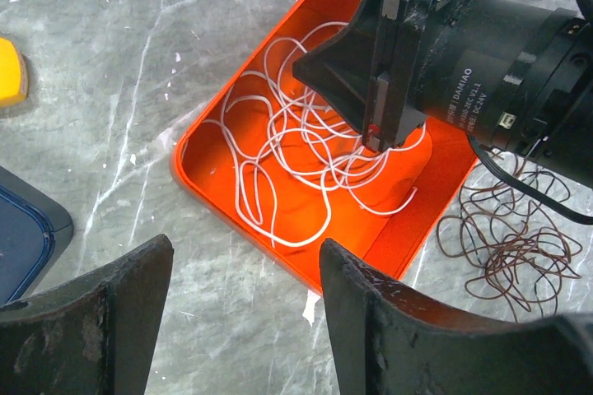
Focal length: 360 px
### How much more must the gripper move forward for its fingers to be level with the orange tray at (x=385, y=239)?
The remaining forward travel before the fingers are even with the orange tray at (x=385, y=239) is 0.089 metres.

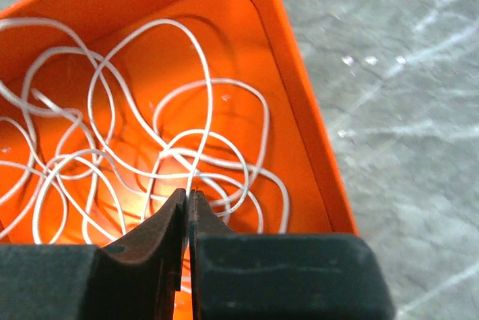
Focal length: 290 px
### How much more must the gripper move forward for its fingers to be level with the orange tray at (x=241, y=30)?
The remaining forward travel before the fingers are even with the orange tray at (x=241, y=30) is 0.059 metres.

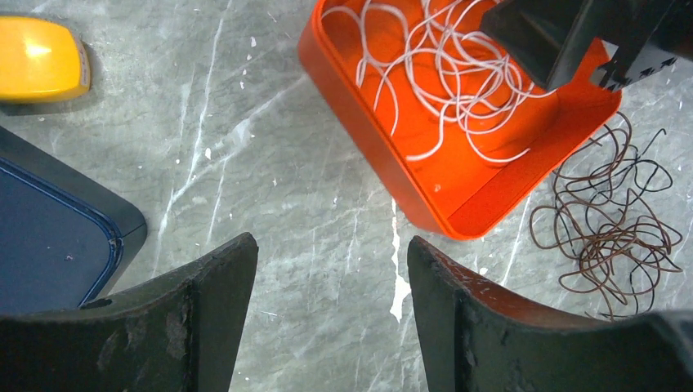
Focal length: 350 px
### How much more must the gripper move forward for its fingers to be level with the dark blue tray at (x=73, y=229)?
The remaining forward travel before the fingers are even with the dark blue tray at (x=73, y=229) is 0.040 metres.

